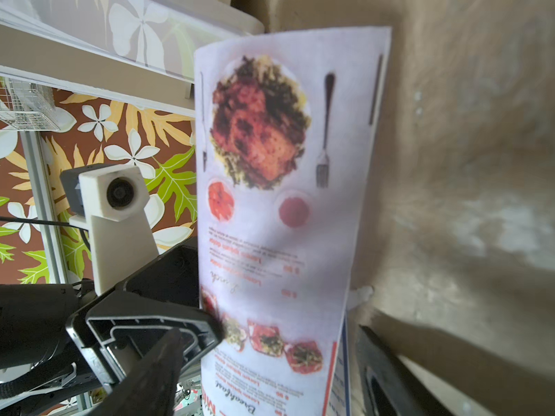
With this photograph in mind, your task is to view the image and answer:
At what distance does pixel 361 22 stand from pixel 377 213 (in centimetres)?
6.0

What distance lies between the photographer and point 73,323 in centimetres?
13.6

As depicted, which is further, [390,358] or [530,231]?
[390,358]

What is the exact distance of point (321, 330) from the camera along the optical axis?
0.10 meters

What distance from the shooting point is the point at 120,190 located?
154 millimetres

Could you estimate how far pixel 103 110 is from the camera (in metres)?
0.66

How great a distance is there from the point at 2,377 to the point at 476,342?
1.020ft

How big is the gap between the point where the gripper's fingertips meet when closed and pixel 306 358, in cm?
2.1

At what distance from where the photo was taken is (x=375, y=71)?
68mm

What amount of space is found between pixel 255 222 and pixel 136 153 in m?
0.75

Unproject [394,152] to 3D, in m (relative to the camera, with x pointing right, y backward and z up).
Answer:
(0.037, -0.076, 0.017)

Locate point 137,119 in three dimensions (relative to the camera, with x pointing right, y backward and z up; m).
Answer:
(-0.429, -0.691, 0.253)

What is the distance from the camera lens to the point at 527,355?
5.5cm

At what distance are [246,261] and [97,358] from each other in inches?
4.87

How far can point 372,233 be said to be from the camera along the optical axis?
90 millimetres

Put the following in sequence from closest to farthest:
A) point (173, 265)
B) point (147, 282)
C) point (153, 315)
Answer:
point (153, 315), point (147, 282), point (173, 265)

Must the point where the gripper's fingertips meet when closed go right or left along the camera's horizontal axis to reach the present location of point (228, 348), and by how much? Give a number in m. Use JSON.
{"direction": "left", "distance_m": 0.022}

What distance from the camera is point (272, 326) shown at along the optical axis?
105mm

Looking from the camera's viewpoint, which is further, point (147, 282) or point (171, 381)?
point (147, 282)

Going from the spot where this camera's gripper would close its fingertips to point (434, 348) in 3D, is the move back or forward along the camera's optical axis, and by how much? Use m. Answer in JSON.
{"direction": "back", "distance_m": 0.021}

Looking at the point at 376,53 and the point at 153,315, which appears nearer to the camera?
the point at 376,53

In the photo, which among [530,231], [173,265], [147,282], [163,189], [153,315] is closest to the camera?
[530,231]

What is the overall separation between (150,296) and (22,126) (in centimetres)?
71.2

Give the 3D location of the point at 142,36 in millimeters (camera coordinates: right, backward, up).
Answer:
(-92, -154, 108)

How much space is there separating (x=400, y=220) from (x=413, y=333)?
0.119 ft

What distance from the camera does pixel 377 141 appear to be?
3.17 inches

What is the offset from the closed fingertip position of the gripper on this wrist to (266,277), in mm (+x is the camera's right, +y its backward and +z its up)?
(-1, -4, 23)
